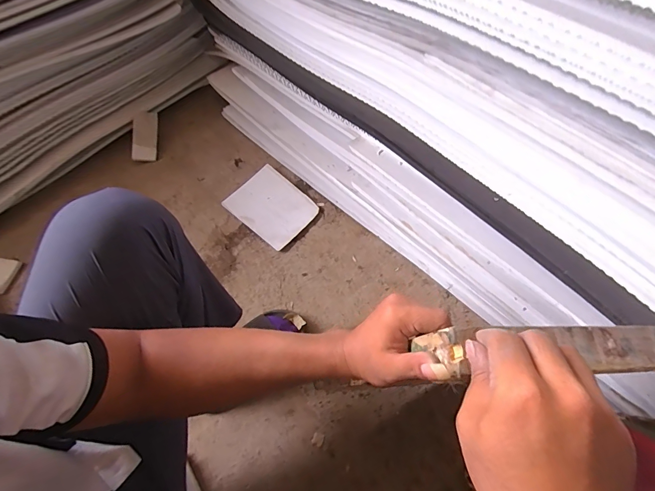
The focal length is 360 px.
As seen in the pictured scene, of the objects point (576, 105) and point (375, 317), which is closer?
point (375, 317)

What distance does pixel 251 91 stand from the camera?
3.472 ft

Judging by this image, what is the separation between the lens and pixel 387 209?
0.88 m

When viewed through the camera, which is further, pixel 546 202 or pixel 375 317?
pixel 546 202

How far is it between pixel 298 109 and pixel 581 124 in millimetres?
672

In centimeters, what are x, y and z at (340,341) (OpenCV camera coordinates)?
(1.4, 10.2, 38.5)

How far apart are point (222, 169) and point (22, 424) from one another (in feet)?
2.87

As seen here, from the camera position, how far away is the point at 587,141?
49.6 cm

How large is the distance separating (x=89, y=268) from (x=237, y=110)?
848mm

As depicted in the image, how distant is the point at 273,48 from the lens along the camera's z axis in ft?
3.04

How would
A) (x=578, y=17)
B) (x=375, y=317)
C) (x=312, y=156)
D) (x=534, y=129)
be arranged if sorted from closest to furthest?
1. (x=375, y=317)
2. (x=578, y=17)
3. (x=534, y=129)
4. (x=312, y=156)

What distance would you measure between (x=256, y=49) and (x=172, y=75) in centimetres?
33.4

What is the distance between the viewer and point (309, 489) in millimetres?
682

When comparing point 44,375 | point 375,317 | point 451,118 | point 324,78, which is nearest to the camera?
point 44,375

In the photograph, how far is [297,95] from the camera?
92.5 centimetres

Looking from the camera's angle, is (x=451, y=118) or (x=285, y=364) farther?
(x=451, y=118)

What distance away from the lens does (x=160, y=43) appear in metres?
1.08

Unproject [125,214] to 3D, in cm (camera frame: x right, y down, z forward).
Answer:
(-22.4, -3.4, 40.4)

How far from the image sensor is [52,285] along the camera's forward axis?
1.224 feet

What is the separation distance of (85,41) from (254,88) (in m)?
0.44

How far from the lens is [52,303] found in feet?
1.22

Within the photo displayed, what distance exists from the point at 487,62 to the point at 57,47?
1.02 m

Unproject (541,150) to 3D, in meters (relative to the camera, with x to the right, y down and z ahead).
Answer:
(0.327, -0.145, 0.556)
